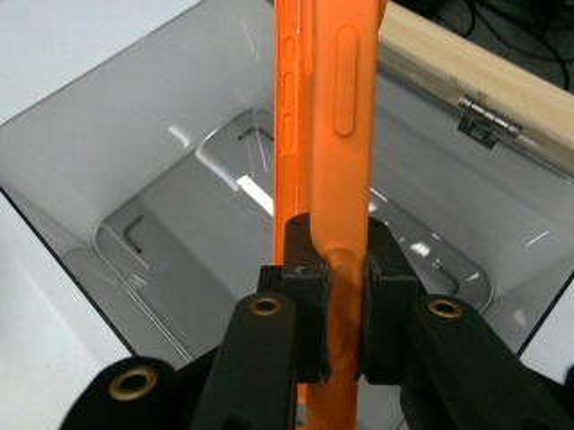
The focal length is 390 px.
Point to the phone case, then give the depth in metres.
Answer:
(336,135), 0.073 metres

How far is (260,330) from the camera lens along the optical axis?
0.207 ft

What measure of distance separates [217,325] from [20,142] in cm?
14.3

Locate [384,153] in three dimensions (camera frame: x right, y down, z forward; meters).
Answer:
(0.073, -0.046, 0.289)

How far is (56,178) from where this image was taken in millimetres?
225

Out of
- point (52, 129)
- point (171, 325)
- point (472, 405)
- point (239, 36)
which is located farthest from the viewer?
point (239, 36)

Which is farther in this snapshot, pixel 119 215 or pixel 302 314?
pixel 119 215

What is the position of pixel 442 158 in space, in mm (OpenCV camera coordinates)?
(114, -42, 285)

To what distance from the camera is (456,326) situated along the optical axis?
0.207 feet

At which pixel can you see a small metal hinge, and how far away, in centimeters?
(483, 122), 17.6 centimeters

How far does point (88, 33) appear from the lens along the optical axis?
37.1 centimetres

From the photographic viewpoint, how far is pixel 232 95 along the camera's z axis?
0.993 feet

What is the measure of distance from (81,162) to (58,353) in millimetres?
116

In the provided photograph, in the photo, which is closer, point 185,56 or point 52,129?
point 52,129

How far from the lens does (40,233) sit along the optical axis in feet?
0.529

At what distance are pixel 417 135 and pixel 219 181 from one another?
0.502 ft

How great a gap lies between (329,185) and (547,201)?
0.848 feet

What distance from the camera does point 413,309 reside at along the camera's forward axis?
0.226 feet

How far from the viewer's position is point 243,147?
0.298 metres
